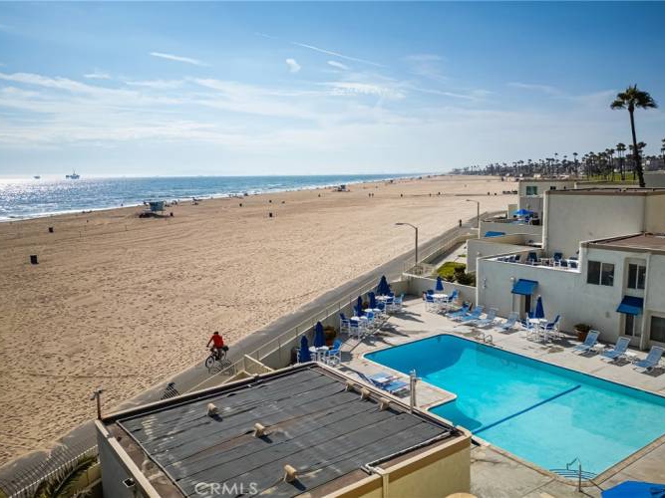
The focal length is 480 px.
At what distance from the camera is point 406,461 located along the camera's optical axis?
7909 millimetres

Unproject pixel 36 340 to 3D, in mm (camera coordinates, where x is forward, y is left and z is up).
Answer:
(26197, 15671, -4847)

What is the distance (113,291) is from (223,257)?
41.7 ft

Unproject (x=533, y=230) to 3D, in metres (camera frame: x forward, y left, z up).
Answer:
(35.11, -15.16, 1.38)

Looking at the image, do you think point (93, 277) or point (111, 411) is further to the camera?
point (93, 277)

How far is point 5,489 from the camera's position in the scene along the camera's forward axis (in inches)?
532

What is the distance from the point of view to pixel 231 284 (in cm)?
3630

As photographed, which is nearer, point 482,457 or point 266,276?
point 482,457

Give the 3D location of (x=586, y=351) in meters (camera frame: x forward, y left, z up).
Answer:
(20.64, -11.31, -4.55)

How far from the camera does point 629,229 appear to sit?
980 inches

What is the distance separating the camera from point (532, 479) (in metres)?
12.1

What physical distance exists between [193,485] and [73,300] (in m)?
30.3

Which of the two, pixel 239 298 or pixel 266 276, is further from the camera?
pixel 266 276

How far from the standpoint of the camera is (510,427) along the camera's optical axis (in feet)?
50.1

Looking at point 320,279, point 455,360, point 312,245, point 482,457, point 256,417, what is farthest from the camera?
point 312,245

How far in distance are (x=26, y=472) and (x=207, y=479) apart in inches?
393

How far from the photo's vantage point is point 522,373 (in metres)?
19.4

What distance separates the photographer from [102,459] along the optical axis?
9.79 m

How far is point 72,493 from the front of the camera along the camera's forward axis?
10437 millimetres

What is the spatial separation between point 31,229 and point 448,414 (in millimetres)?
76767

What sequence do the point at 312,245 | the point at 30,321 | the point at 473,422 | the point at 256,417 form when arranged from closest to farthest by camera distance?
the point at 256,417, the point at 473,422, the point at 30,321, the point at 312,245

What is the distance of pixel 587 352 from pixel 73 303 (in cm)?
3139

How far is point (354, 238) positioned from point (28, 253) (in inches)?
1387
